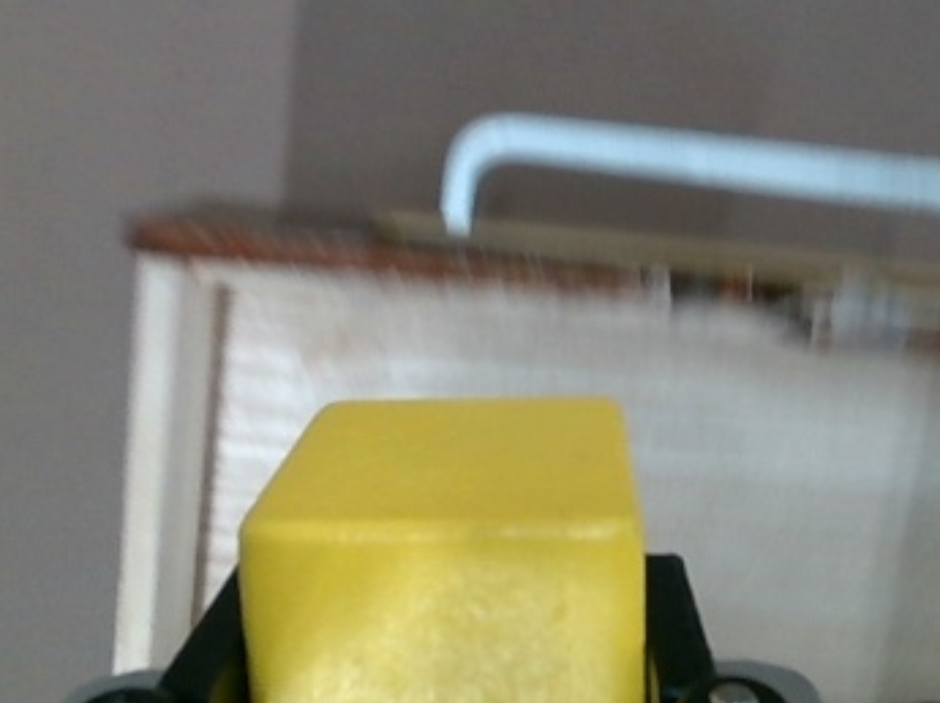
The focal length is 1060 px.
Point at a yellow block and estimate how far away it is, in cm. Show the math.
Pixel: (442, 638)
Opposite edges: (246, 634), (644, 634)
Apparent size = 644 − 246 = 398 px
True size ≈ 4.9 cm
Distance from the camera = focal length × true size ÷ apparent size = 1060 × 4.9 ÷ 398 = 13.1 cm
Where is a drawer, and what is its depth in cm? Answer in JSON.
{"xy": [796, 437], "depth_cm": 35.7}
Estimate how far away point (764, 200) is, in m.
0.443
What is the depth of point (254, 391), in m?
0.341
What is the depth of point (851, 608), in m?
0.372
